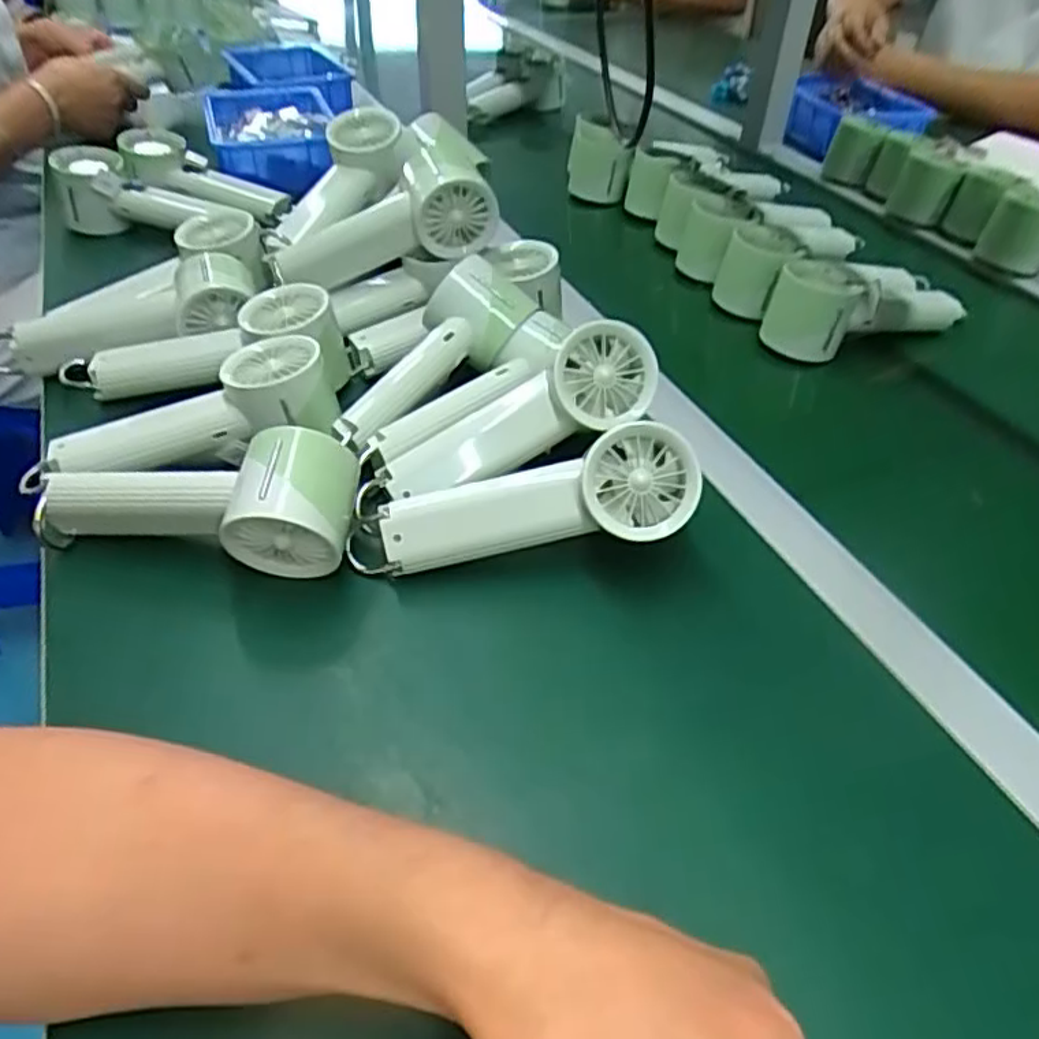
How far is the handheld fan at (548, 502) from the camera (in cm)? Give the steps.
Edge pixels: (361, 573), (698, 461)
Physical size ≈ 19.2 cm
Size in the image = √((698 - 361)² + (573 - 461)²) = 355 px
Focal length ≈ 780 px
Distance from the camera = focal length · physical size / size in the image = 780 · 19.2 / 355 = 42.2 cm
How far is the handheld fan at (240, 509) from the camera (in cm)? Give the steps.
Edge pixels: (43, 480), (352, 524)
Physical size ≈ 17.2 cm
Size in the image = √((352 - 43)² + (524 - 480)²) = 312 px
Distance from the camera = focal length · physical size / size in the image = 780 · 17.2 / 312 = 43.0 cm
